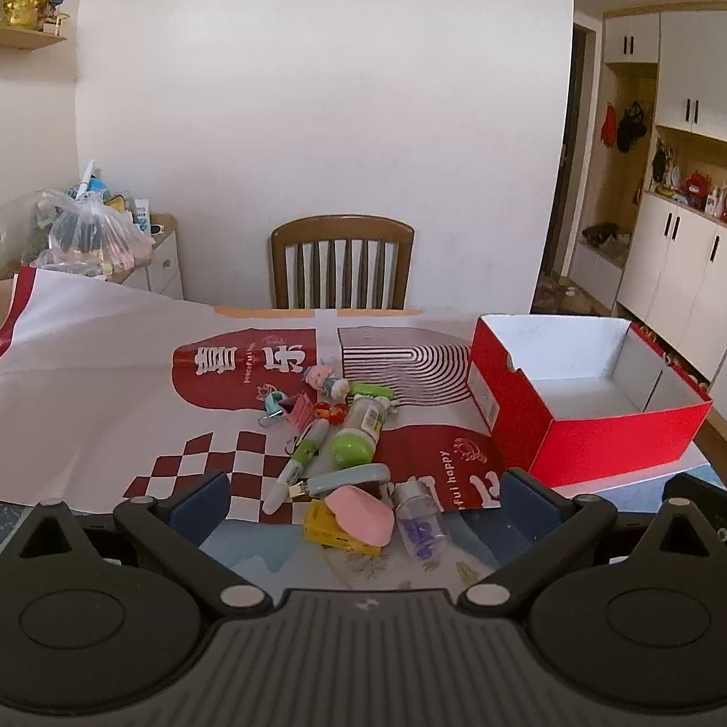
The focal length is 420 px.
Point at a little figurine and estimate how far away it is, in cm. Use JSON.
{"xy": [324, 381], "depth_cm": 55.0}
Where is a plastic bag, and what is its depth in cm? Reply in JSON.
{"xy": [91, 230], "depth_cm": 77.5}
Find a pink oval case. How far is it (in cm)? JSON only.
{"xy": [360, 513], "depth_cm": 35.9}
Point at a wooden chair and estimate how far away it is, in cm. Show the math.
Location: (343, 263)
Edges: (270, 261), (410, 263)
Apparent size = sqrt((410 - 270)^2 + (263 - 261)^2) = 140 px
Physical size: about 45.9 cm
Depth = focal length * physical size / apparent size = 420 * 45.9 / 140 = 137.7 cm
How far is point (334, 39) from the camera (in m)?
0.96
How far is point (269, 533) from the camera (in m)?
0.38
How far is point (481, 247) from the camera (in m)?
1.41
